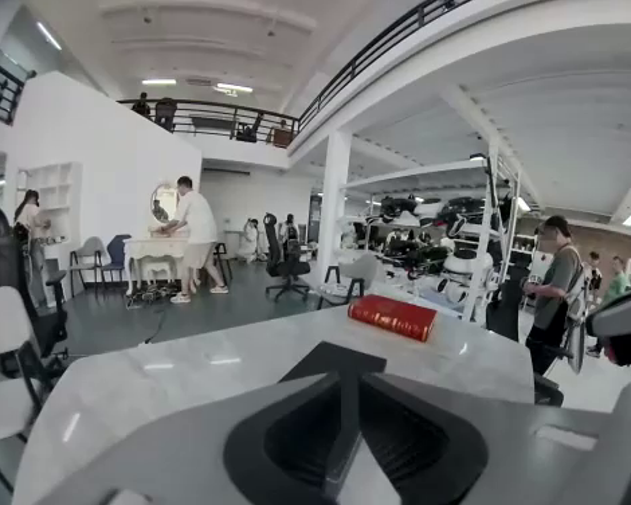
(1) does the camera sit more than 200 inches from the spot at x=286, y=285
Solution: no
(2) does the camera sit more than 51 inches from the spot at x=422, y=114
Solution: yes
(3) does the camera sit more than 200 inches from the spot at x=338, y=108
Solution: no
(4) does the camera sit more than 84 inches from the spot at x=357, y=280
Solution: no
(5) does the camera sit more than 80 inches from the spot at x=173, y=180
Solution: yes
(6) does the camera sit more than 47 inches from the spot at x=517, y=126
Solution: yes
